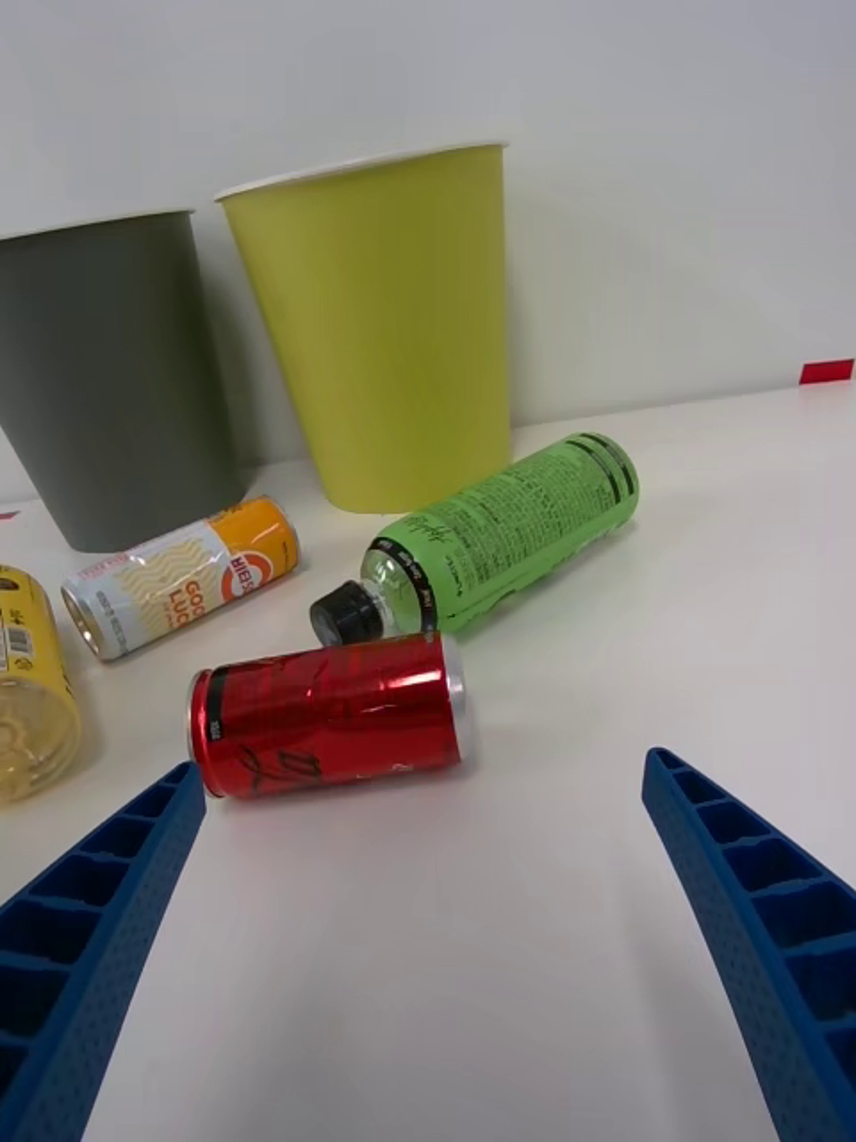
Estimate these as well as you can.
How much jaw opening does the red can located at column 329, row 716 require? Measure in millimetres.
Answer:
50 mm.
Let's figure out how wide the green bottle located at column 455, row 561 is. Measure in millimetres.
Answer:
56 mm.
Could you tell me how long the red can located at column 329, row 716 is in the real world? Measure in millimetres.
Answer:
103 mm.
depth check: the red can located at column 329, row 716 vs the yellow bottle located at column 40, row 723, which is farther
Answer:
The yellow bottle.
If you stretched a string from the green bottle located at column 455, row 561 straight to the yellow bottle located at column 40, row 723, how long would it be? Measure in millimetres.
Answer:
197 mm.
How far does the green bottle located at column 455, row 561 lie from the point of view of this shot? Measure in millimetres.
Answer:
334 mm.
